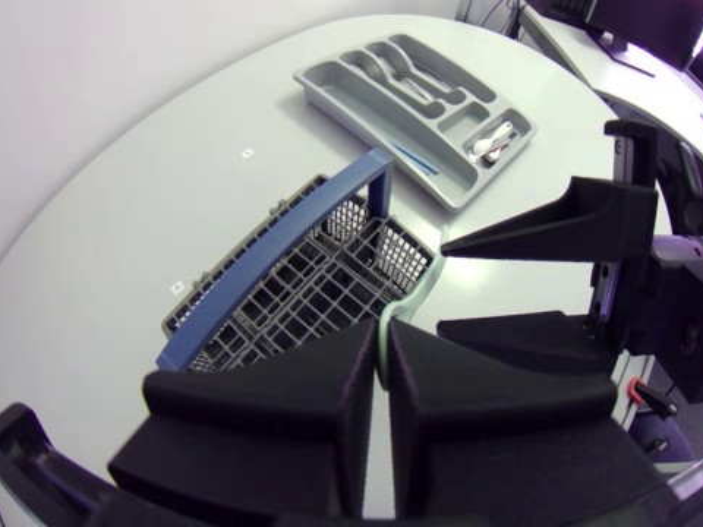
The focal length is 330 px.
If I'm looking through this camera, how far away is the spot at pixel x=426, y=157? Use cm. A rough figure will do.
It's roughly 49 centimetres from the lens.
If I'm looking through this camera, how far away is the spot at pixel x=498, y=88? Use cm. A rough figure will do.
It's roughly 59 centimetres from the lens.
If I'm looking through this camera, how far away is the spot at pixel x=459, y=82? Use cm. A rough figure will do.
It's roughly 56 centimetres from the lens.
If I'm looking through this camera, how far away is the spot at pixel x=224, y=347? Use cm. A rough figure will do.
It's roughly 25 centimetres from the lens.
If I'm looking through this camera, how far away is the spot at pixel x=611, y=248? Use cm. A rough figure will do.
It's roughly 10 centimetres from the lens.
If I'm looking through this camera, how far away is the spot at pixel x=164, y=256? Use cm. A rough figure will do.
It's roughly 41 centimetres from the lens.
